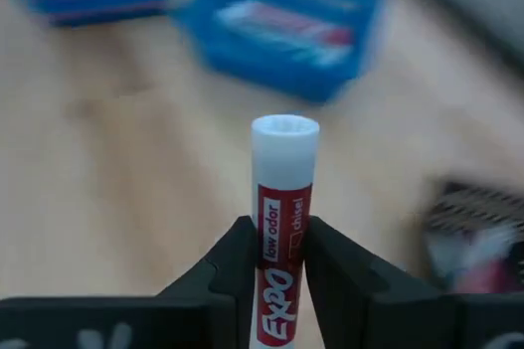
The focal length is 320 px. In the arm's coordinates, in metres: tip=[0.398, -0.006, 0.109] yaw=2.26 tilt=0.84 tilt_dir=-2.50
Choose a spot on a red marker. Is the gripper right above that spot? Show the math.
Red marker: at (278, 260)
Where the gripper would land: (279, 226)
Offset right in the image ≈ -0.002 m
Offset up in the image ≈ -0.013 m
Image right, in the arm's axes = (cos(yaw), sin(yaw)) = (cos(2.26), sin(2.26)) = (-0.636, 0.772)
Image up, in the arm's axes = (-sin(yaw), cos(yaw)) = (-0.772, -0.636)
Move = offset right × image right + offset up × image up = -0.002 × (-0.636, 0.772) + (-0.013) × (-0.772, -0.636) = (0.011, 0.007) m
Goal = tip + move = (0.398, -0.006) + (0.011, 0.007) = (0.409, 0.001) m
Length of the move = √(0.011² + 0.007²) = 0.013 m
Lined up (within 0.02 m)? 0.013 < 0.02, so yes
